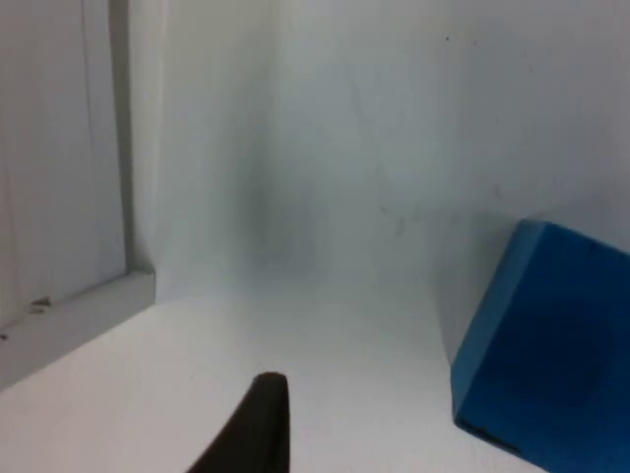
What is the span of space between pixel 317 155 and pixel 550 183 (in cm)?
6.7

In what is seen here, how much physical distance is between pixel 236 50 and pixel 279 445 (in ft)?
0.437

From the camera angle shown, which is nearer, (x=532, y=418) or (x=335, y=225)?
(x=532, y=418)

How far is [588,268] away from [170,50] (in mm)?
137

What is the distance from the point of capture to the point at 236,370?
0.617ft

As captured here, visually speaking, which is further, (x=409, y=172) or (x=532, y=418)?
(x=409, y=172)

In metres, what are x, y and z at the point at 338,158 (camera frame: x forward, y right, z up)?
(0.180, 0.007, 0.029)

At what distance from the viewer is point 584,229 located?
0.166 meters

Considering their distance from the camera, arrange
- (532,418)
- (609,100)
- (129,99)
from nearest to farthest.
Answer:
(532,418) < (609,100) < (129,99)

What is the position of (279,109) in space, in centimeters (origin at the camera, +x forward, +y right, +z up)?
(18.3, -1.1, 4.4)

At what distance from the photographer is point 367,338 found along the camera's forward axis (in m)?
0.179

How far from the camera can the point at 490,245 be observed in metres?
0.172

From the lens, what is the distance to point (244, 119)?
0.608ft

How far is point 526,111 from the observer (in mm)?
168

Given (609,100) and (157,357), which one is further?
(157,357)

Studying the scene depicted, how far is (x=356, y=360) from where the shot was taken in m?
0.180

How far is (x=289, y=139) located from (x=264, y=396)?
0.099 m

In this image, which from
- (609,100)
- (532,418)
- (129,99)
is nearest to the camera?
(532,418)

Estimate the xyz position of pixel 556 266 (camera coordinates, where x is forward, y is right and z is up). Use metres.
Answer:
(0.130, 0.052, -0.003)

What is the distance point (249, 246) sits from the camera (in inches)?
7.33

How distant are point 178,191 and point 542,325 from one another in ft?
0.379

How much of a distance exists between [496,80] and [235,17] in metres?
0.080

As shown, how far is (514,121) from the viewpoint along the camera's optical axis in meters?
0.169
